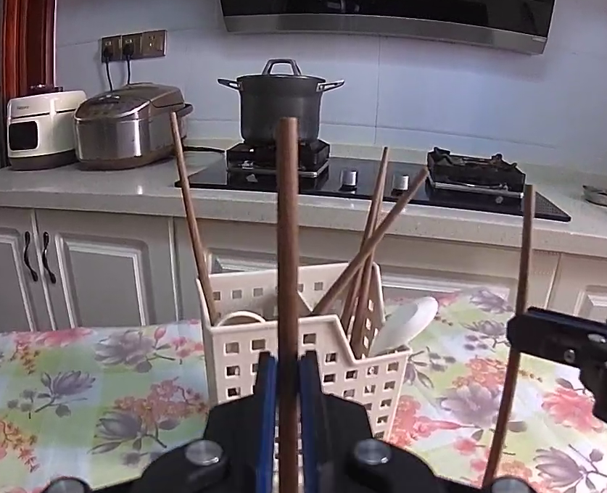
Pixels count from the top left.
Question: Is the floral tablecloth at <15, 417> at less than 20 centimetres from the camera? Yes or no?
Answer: no

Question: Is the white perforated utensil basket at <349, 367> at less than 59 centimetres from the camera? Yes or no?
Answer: yes

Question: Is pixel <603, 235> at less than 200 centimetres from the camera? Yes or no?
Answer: yes

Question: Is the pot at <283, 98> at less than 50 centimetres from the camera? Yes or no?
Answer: no

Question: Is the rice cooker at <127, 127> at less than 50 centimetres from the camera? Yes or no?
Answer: no

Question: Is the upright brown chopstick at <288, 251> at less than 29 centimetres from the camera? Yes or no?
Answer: yes

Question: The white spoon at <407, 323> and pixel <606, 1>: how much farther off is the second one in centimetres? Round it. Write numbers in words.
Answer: sixty-seven centimetres

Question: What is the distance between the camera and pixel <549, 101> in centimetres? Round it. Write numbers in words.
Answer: one hundred fifteen centimetres

